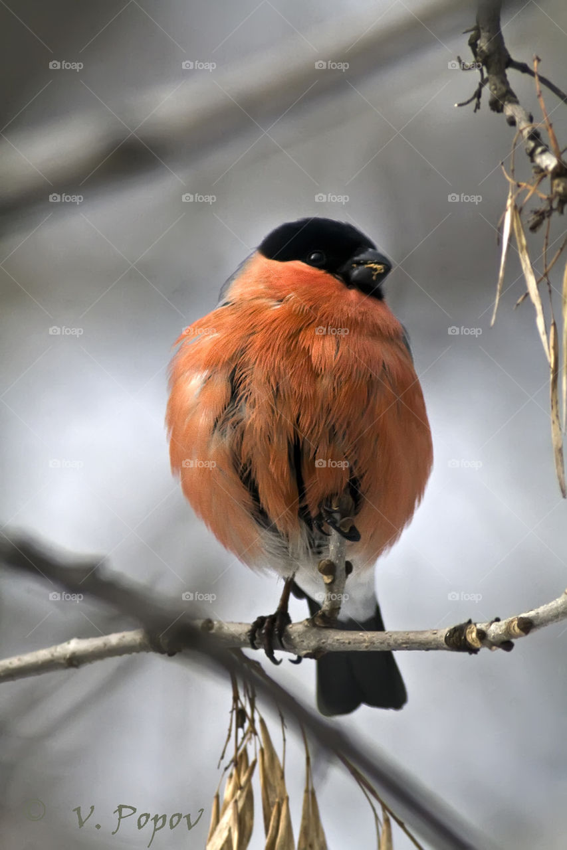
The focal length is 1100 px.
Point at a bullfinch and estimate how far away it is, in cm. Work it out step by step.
Position in the image: (306, 431)
Edge pixels: (282, 224), (337, 714)
Size in pixels = sqrt((337 - 282)^2 + (714 - 224)^2) = 493 px
Physical size: about 14.5 cm
Distance from the camera = focal length * physical size / size in pixels = 1100 * 14.5 / 493 = 32.4 cm
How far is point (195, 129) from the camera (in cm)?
34.0
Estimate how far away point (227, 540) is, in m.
0.332
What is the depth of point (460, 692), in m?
0.330
